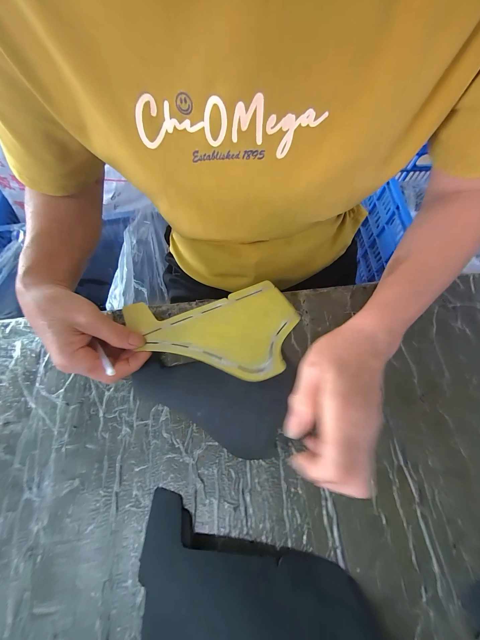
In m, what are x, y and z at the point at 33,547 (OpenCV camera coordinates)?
(-0.186, 0.205, 0.202)

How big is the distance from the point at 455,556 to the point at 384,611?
7.6 centimetres

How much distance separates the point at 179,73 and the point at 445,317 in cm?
34.6

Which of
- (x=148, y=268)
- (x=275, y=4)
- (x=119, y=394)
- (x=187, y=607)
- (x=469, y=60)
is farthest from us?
(x=148, y=268)

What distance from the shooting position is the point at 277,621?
17.2cm

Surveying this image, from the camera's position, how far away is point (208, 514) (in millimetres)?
209

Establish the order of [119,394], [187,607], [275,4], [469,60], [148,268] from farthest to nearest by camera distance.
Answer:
[148,268], [119,394], [187,607], [469,60], [275,4]

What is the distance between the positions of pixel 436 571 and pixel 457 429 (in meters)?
0.120

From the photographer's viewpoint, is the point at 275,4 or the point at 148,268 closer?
the point at 275,4

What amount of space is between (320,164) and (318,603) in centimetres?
35.6

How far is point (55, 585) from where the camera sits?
0.194m

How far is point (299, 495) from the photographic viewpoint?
21.2 cm

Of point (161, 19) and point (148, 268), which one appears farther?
point (148, 268)

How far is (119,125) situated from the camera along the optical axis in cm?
16.9

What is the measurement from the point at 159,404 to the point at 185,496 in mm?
90

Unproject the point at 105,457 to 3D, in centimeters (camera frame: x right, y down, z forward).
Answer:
(-13.7, 13.9, 22.7)

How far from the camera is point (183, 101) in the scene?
0.519 feet

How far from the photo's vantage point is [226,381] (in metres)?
0.244

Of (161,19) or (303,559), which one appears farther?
(303,559)

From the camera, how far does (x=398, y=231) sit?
24.25 inches

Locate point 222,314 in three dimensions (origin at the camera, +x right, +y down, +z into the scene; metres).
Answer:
(-0.021, -0.007, 0.264)

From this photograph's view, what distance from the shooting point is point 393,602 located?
0.603 ft

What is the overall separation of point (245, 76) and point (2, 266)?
721mm
